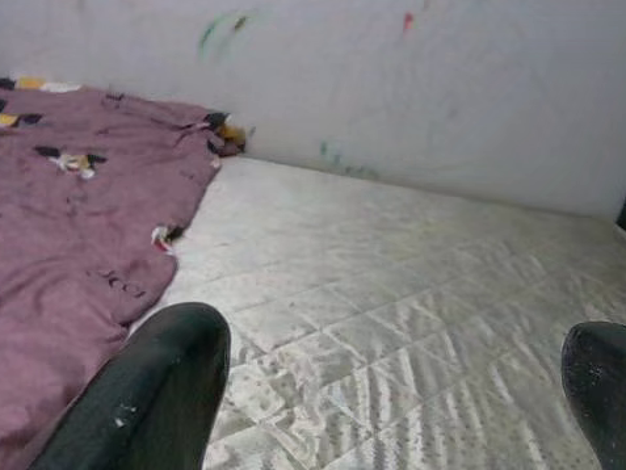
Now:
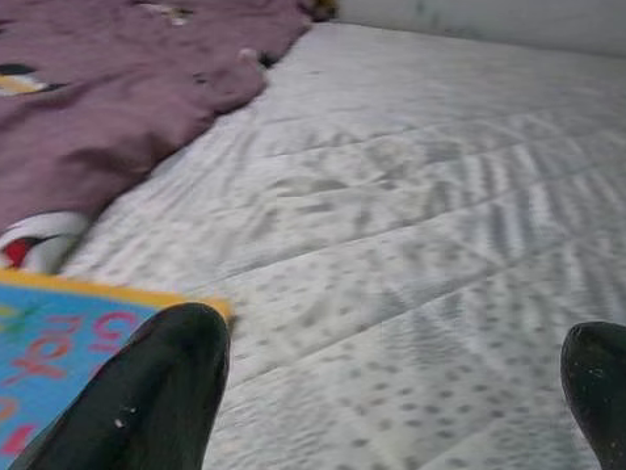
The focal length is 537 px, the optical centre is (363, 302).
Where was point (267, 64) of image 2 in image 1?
[176, 235]
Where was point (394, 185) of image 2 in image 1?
[293, 417]
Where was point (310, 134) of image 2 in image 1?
hidden
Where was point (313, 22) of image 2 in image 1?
[221, 160]
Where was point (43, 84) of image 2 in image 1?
out of view
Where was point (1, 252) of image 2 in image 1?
out of view
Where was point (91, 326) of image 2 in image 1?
out of view
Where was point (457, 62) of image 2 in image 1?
[354, 218]
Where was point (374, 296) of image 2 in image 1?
out of view
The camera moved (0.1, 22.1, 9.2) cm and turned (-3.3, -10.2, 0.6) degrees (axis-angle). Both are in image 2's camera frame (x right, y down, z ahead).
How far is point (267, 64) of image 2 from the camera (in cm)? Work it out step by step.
Match in image 1: (176, 235)
Lens distortion: small
Corrected for the turn = (176, 235) rotated by (3.3, 10.2, -0.6) degrees = (276, 208)
Parallax in y = 208 - 64 = 144 px
Pixels from centre = 208 - 302 = -94 px
Depth = (focal length * move down - pixels from centre * move ahead) / parallax = (537 * 22.1 - (-94) * 9.2) / 144 = (11867.7 - (-864.8)) / 144 = 12732.5 / 144 = 88.4 cm
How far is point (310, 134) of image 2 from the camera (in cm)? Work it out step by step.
Match in image 1: hidden, so can't triangulate
Estimated depth ~ 63.7 cm
